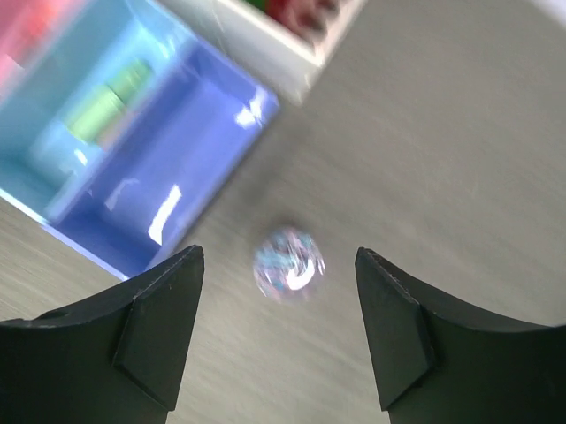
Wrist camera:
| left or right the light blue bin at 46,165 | Left. |
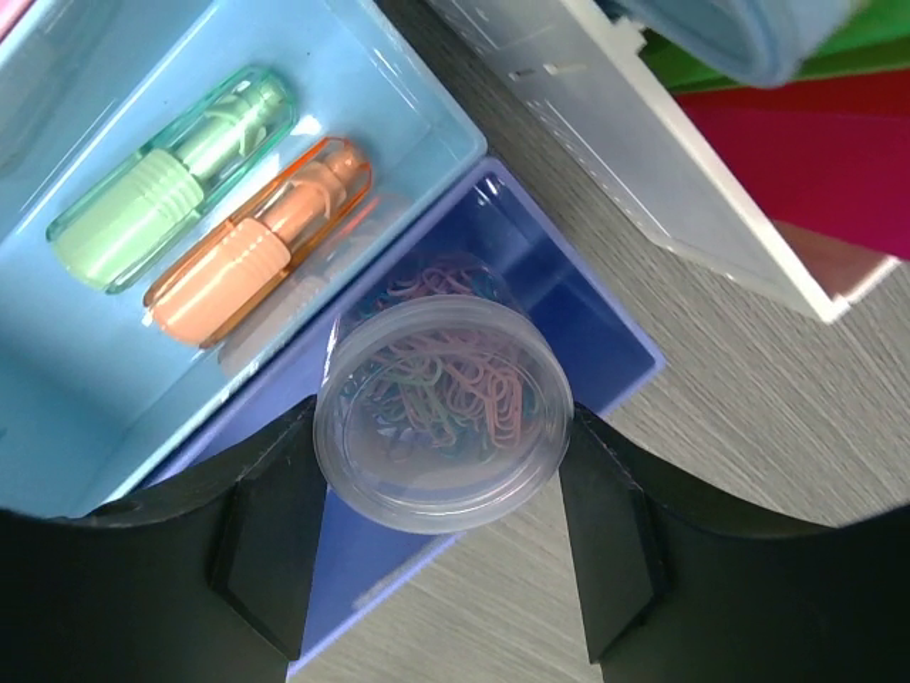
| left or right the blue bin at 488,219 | Right. |
